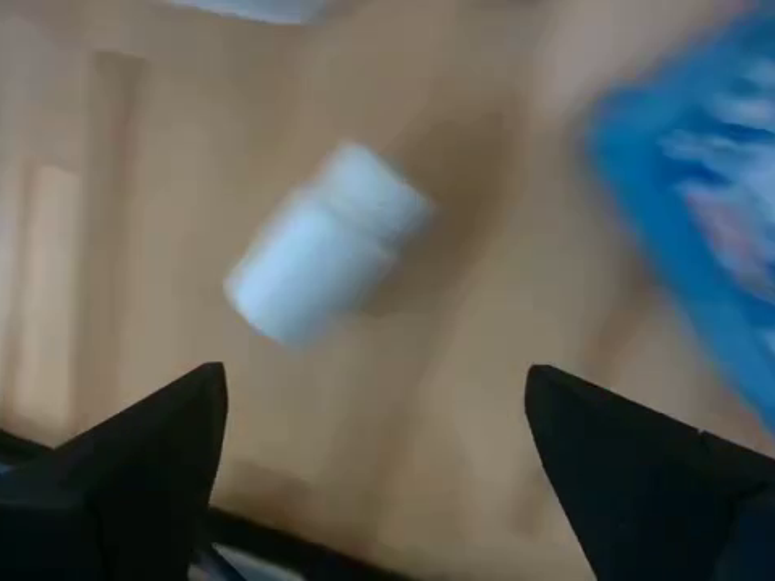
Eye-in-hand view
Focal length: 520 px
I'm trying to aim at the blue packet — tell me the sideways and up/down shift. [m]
0.126 m right, 0.054 m up
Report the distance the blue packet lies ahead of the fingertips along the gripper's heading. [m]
0.076 m
